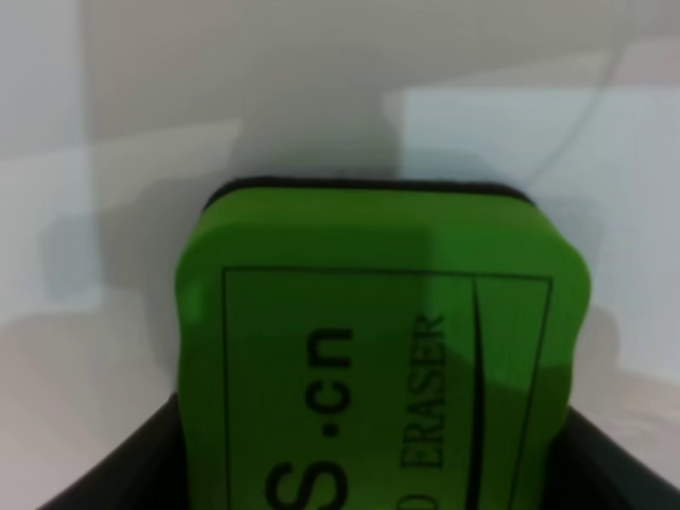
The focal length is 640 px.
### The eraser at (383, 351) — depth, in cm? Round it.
~9 cm.

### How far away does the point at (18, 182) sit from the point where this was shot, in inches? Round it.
~4 in.

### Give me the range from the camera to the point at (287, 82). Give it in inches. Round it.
~4 in.

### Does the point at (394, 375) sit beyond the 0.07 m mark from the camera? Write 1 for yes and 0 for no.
1

